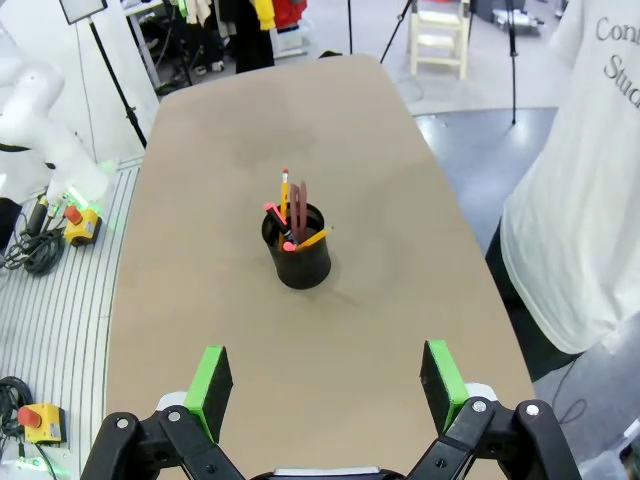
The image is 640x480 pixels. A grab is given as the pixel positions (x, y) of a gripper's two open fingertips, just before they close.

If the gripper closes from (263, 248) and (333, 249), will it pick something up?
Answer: Yes

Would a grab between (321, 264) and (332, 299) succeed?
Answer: No

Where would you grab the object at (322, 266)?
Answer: [[269, 260], [329, 240]]

